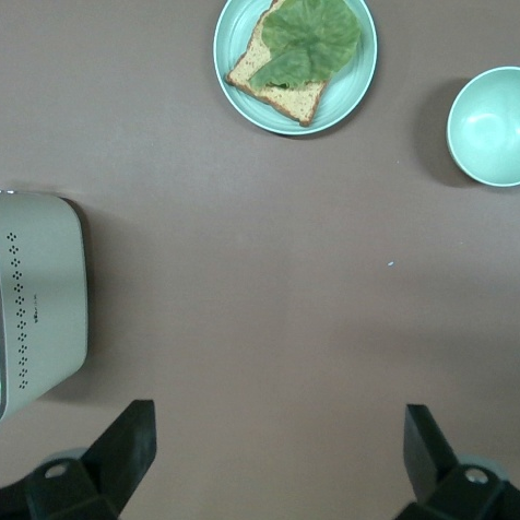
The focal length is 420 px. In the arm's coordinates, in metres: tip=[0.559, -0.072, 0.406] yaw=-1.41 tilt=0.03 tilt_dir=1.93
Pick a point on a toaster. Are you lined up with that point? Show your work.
Toaster: pixel (21, 316)
Spot straight below the gripper: (309, 284)
Error right in the image ≈ -0.298 m
Error up in the image ≈ -0.009 m
Image right, in the arm's axes = (cos(yaw), sin(yaw)) = (cos(-1.41), sin(-1.41)) = (0.160, -0.987)
Image up, in the arm's axes = (-sin(yaw), cos(yaw)) = (0.987, 0.160)
Move = error right * image right + error up * image up = -0.298 * (0.160, -0.987) + (-0.009) * (0.987, 0.160) = (-0.057, 0.293) m
New position = tip + move = (0.559, -0.072) + (-0.057, 0.293) = (0.502, 0.221) m
Distance to move = sqrt((-0.057)^2 + 0.293^2) = 0.298 m
Lined up (within 0.02 m)? 0.298 >= 0.02, so no
